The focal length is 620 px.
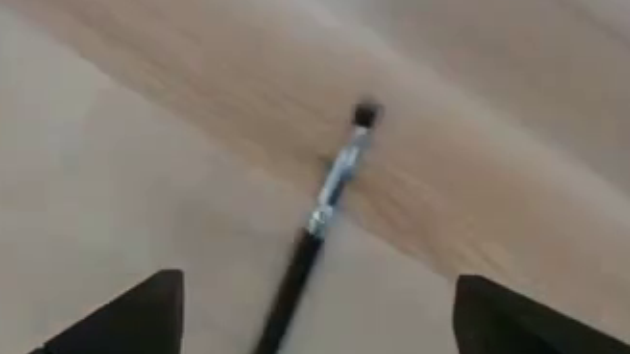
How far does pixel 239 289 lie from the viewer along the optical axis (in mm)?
175

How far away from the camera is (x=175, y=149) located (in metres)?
0.17

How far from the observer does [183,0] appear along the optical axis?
165 mm

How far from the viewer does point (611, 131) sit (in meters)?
0.18

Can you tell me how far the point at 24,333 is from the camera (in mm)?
172

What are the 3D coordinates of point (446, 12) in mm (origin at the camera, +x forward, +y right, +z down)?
(171, 35, -44)

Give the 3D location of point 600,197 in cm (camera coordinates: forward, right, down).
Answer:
(18.0, 7.9, 0.6)

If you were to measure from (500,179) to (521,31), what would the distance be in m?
0.04

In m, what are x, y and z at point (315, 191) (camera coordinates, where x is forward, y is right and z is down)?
(0.173, 0.000, 0.004)

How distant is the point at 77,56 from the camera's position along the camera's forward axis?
0.540 feet

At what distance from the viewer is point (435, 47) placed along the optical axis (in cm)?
17.1

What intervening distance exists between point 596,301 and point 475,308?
10.4 cm

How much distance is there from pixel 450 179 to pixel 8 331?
132 mm

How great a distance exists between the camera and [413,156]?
6.86 inches

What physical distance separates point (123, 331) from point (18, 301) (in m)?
0.11

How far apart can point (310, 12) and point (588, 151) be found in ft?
0.28

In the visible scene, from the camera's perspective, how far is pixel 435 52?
6.76 inches

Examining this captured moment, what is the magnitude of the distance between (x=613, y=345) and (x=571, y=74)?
11.2cm
